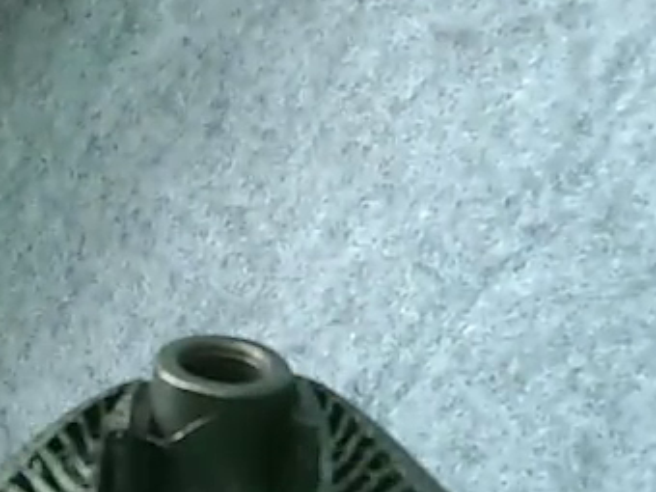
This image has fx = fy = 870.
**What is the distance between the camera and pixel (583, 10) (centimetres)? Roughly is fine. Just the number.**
21

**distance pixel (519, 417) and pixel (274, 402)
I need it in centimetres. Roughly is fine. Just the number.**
9

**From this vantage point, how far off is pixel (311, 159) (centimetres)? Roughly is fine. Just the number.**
23

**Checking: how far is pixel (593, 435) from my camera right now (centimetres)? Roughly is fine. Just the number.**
18

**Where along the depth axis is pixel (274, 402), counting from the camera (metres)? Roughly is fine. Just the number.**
0.11

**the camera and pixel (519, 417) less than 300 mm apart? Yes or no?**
Yes.

